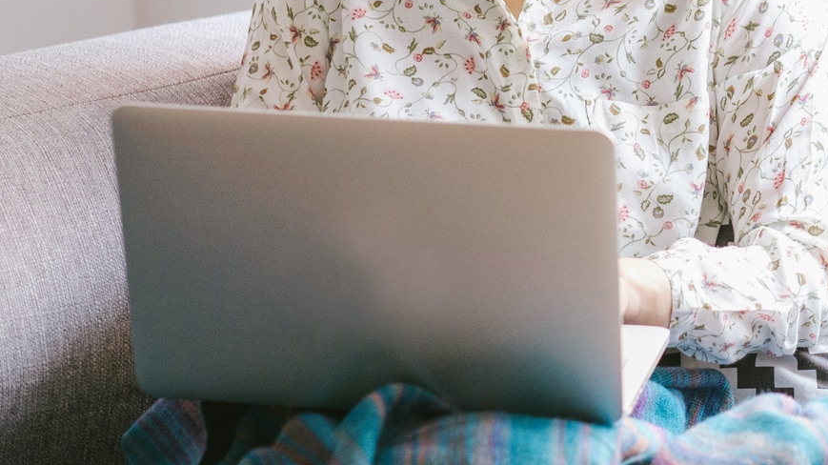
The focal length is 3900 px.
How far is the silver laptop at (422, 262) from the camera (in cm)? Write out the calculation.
Edges: (127, 300), (662, 327)
Real span ≈ 35.5 cm
Span in the image = √((662 − 127)² + (327 − 300)²) = 536 px
Depth = focal length × real span / span in the image = 3900 × 35.5 / 536 = 258.3 cm
